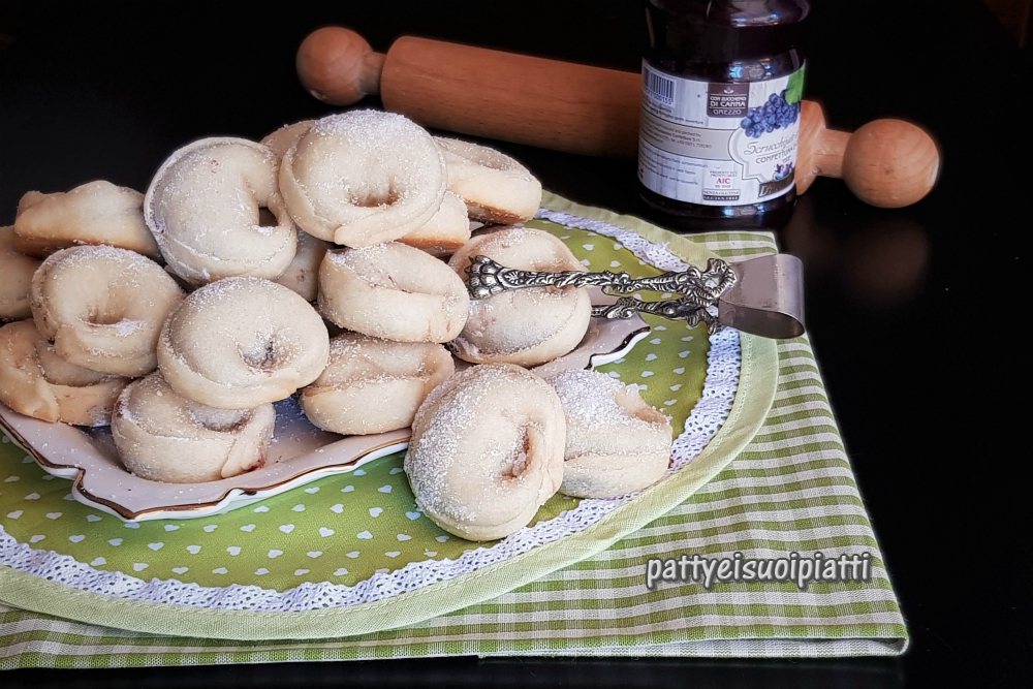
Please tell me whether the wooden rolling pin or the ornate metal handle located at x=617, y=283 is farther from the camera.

the wooden rolling pin

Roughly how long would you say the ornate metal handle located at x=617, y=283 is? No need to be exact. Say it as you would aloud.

one hundred four millimetres

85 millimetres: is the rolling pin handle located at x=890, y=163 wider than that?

nope

